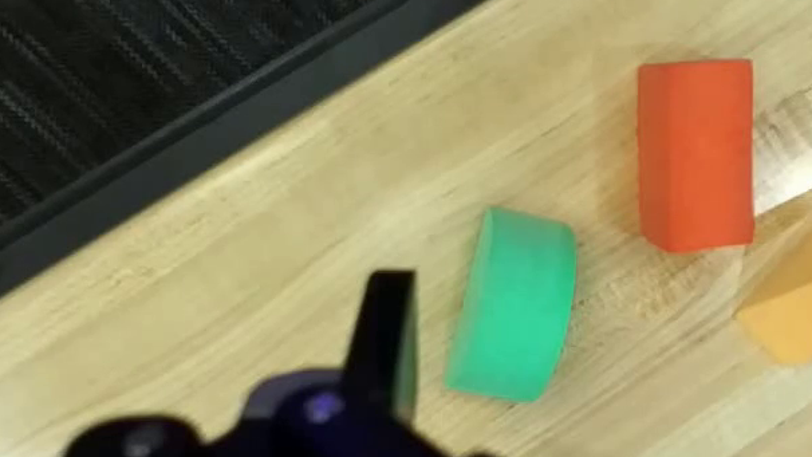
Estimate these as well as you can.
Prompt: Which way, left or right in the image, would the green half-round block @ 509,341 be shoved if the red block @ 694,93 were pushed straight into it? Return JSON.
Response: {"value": "left"}

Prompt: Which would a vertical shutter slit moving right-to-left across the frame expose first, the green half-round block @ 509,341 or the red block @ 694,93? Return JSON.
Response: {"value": "the red block"}

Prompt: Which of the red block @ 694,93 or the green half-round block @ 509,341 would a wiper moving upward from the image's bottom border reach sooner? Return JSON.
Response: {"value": "the green half-round block"}

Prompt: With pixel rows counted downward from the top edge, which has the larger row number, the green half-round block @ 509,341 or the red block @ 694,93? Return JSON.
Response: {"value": "the green half-round block"}

